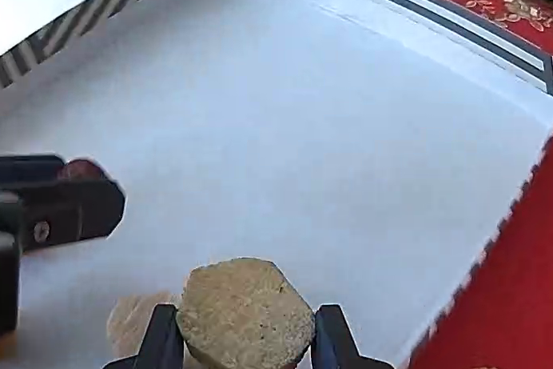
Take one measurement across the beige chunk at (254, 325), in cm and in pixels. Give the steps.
True size: about 3.5 cm
Edges: (186, 279), (302, 357)
Size in pixels = sqrt((302 - 186)^2 + (357 - 279)^2) = 140 px
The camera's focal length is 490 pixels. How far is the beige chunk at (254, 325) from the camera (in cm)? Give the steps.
Distance from the camera = focal length * true size / size in pixels = 490 * 3.5 / 140 = 12.2 cm
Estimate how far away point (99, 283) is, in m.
0.186
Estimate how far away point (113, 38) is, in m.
0.266
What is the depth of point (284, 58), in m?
0.250
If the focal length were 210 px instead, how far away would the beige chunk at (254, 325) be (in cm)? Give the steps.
Distance from the camera = focal length * true size / size in pixels = 210 * 3.5 / 140 = 5.2 cm
